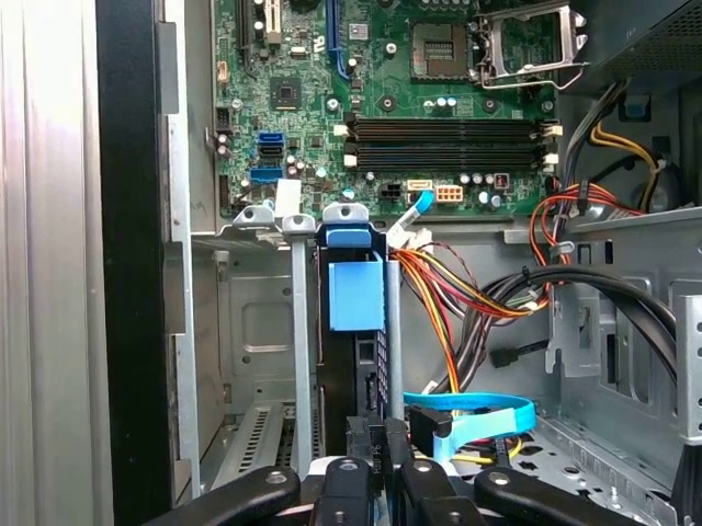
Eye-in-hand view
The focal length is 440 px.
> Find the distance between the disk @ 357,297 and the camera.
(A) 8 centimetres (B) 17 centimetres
B
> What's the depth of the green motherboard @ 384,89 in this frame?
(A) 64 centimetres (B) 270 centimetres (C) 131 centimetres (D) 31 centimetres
D
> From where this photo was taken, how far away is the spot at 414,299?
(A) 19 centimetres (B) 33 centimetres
B
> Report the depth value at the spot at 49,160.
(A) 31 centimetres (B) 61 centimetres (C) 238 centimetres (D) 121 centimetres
A
